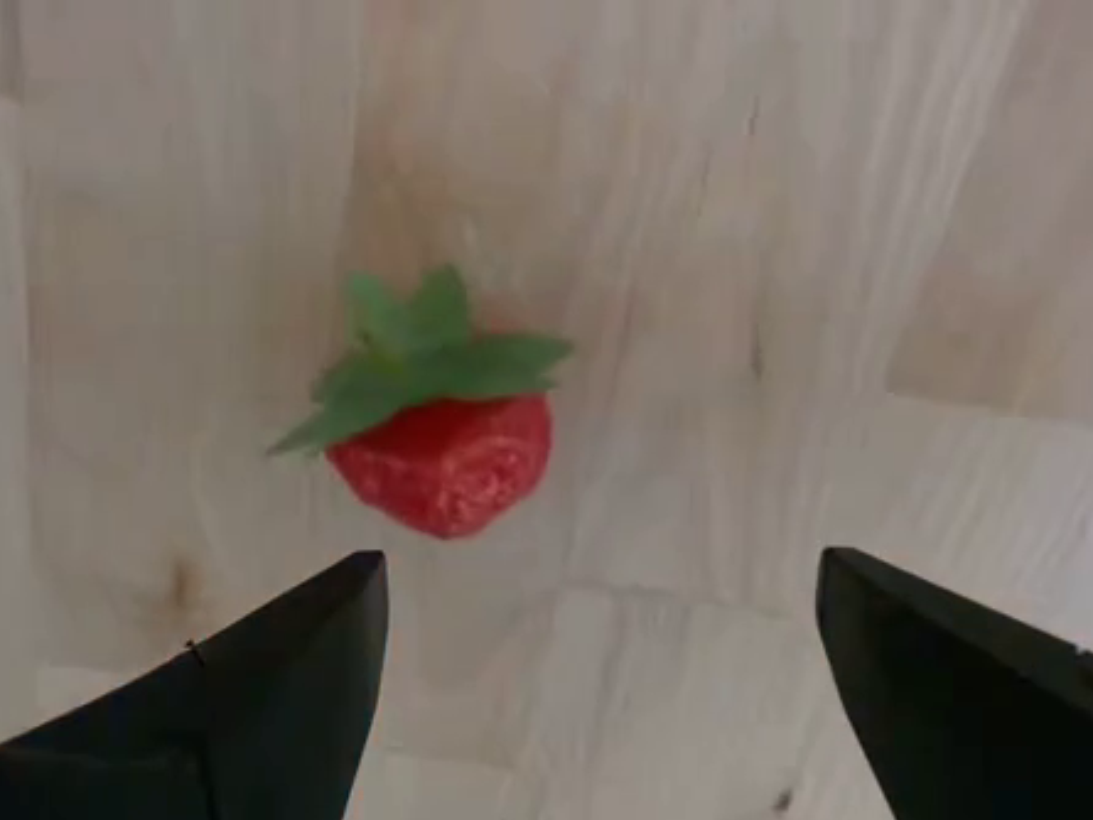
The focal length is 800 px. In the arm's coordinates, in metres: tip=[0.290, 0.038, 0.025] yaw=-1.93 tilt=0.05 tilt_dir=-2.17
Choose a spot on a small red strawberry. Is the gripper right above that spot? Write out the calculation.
Small red strawberry: pixel (440, 430)
Going straight down, the gripper lands at: (573, 478)
Offset right in the image: about -0.022 m
Offset up in the image: about 0.016 m
Image right, in the arm's axes = (cos(yaw), sin(yaw)) = (cos(-1.93), sin(-1.93)) = (-0.352, -0.936)
Image up, in the arm's axes = (-sin(yaw), cos(yaw)) = (0.936, -0.352)
Move = offset right * image right + offset up * image up = -0.022 * (-0.352, -0.936) + 0.016 * (0.936, -0.352) = (0.023, 0.015) m
New position = tip + move = (0.290, 0.038) + (0.023, 0.015) = (0.313, 0.053) m
Length of the move = sqrt(0.023^2 + 0.015^2) = 0.027 m
Lined up (within 0.02 m)? 0.027 >= 0.02, so no
